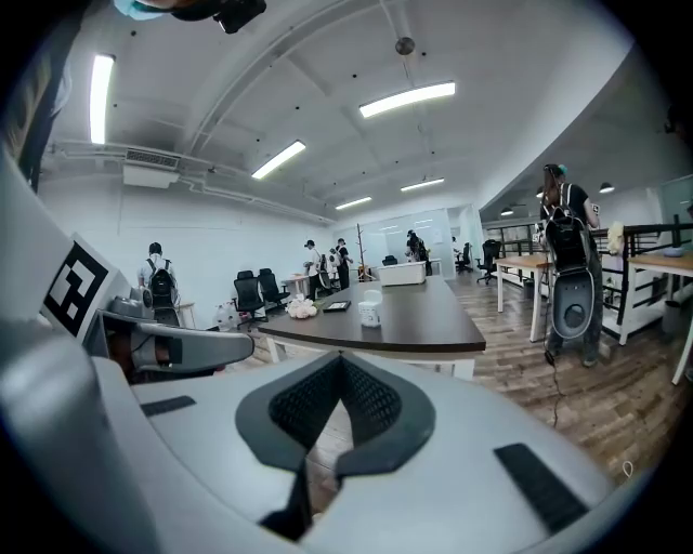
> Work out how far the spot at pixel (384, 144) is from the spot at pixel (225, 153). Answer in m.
3.65 m
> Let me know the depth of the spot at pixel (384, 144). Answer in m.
3.33 m
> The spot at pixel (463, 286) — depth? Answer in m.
3.59 m
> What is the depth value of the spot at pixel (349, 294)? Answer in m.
1.14 m
